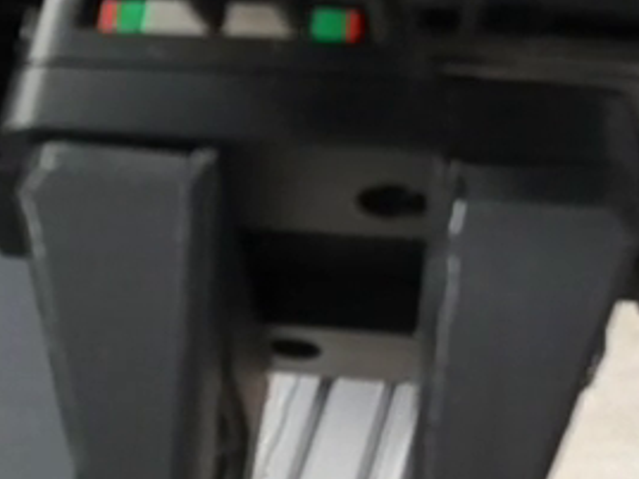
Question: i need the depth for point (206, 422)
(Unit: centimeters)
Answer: 12.7 centimeters

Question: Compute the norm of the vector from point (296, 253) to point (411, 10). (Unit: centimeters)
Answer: 3.8 centimeters

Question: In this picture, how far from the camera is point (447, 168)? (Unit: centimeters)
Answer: 12.6 centimeters

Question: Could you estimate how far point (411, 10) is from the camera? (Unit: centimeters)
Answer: 13.2 centimeters

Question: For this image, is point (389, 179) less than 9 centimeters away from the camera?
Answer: no

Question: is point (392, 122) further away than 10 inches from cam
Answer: no

